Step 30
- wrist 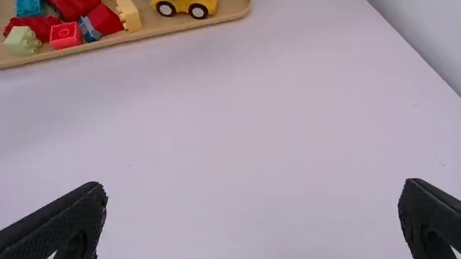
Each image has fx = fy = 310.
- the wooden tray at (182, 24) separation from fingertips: 38.0 cm.
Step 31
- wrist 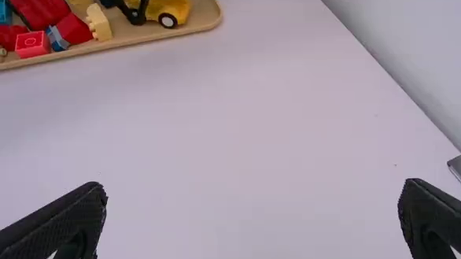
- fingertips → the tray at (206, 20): 42.0 cm.
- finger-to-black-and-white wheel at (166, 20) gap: 40.2 cm.
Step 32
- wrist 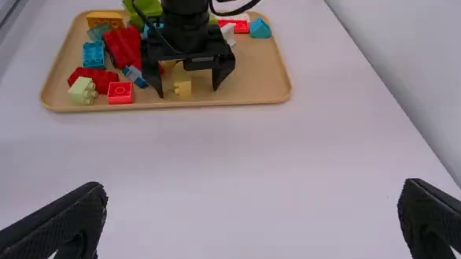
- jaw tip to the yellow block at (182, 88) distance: 38.6 cm.
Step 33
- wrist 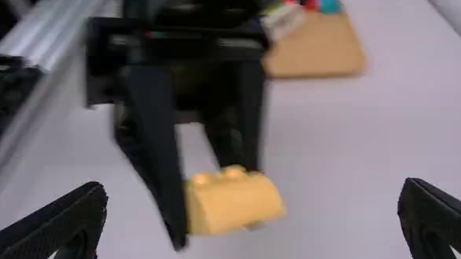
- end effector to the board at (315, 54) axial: 40.9 cm.
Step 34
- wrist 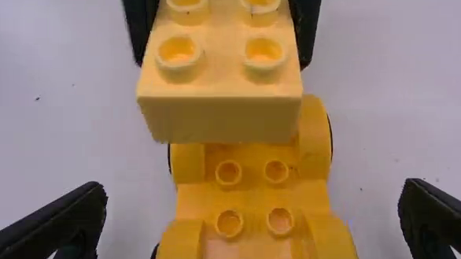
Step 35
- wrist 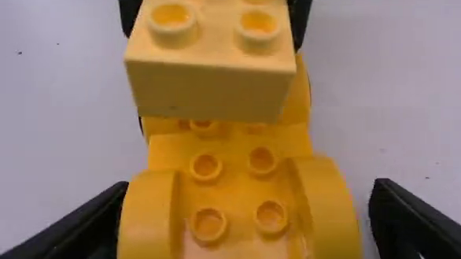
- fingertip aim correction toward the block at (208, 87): 0.9 cm left; 4.5 cm up.
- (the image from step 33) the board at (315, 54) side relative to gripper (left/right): Right.
